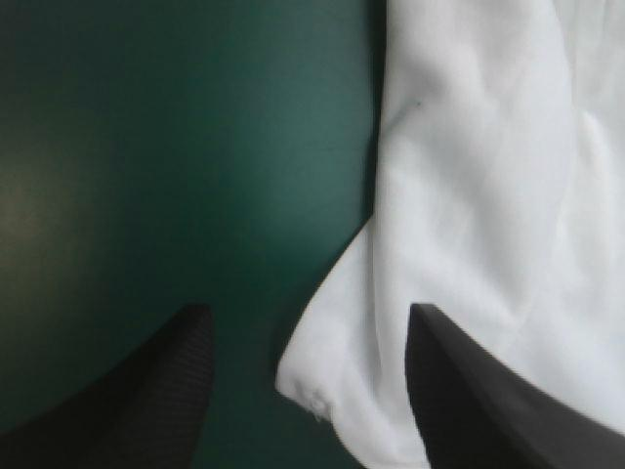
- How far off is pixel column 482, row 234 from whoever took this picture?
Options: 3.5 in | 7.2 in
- 7.2 in
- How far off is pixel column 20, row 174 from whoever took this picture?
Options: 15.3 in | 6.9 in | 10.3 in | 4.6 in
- 6.9 in
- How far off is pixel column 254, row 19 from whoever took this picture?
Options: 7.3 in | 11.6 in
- 7.3 in
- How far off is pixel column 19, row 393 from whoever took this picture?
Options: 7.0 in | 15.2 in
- 7.0 in
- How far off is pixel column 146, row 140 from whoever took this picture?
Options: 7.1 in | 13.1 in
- 7.1 in
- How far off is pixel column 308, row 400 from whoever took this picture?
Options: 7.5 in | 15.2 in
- 7.5 in
